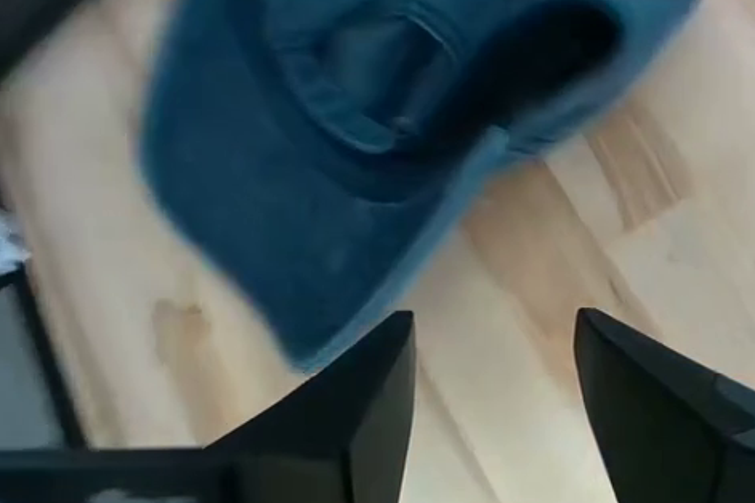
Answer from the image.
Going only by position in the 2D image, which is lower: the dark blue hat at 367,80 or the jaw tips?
The jaw tips

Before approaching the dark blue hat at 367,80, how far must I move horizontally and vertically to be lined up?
Left 1.9 inches, up 1.8 inches

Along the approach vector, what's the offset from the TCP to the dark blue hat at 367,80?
About 5.6 inches

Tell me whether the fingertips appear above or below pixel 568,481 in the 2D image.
Above

